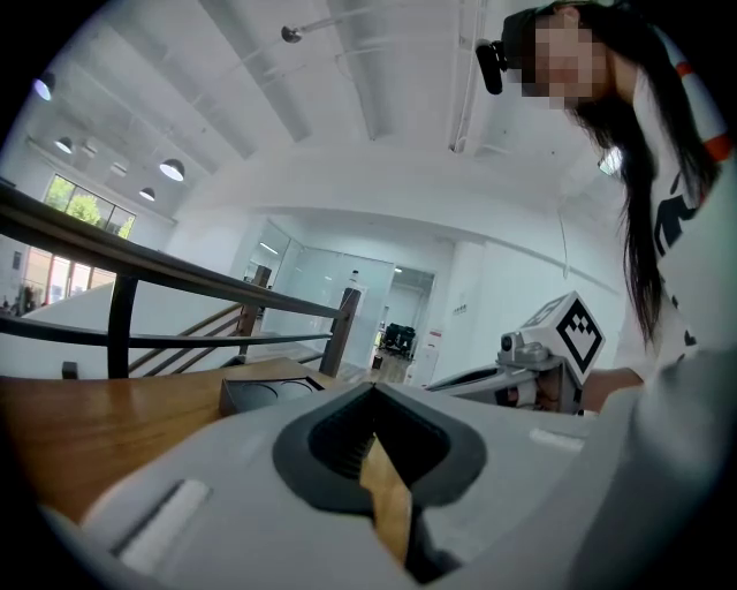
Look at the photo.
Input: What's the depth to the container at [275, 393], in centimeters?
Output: 33.6 cm.
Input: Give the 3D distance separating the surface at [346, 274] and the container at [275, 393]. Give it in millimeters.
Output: It comes to 3481 mm.
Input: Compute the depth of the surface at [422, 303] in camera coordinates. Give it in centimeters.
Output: Close to 439.4 cm.
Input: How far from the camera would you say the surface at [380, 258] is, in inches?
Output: About 141.6 in.
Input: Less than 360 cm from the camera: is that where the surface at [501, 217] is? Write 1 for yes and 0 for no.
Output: 1
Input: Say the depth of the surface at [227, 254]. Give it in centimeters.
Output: 253.4 cm, roughly.
